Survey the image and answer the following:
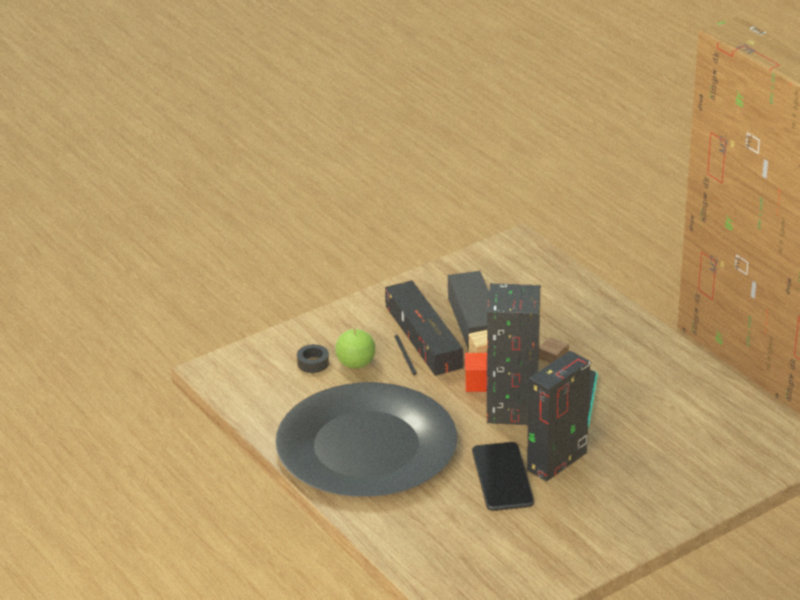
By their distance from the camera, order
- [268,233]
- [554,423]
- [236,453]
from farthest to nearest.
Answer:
1. [268,233]
2. [236,453]
3. [554,423]

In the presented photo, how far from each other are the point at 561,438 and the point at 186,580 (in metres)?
1.287

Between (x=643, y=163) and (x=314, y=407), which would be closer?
(x=314, y=407)

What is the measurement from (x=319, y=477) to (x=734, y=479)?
59.5cm

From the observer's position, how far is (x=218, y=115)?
17.999 ft

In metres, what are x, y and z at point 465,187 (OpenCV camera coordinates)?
(0.163, -0.280, 5.170)

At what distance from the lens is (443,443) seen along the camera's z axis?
9.957 feet

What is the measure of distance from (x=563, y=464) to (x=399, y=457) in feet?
0.783

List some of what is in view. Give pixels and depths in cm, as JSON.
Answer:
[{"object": "box", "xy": [424, 328], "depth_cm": 322.3}, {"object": "block", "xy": [469, 302], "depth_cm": 326.8}]

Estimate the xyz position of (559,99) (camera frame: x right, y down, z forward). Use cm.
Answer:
(42.4, -53.3, 552.1)

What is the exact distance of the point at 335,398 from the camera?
3129 mm

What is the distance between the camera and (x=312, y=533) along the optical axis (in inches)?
162.34

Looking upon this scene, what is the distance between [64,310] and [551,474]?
6.747ft

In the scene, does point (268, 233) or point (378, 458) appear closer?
point (378, 458)

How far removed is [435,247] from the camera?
495.2cm

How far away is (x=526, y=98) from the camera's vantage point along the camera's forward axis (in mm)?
5529

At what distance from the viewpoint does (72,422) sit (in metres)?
4.429

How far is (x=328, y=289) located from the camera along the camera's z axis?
4.817 metres
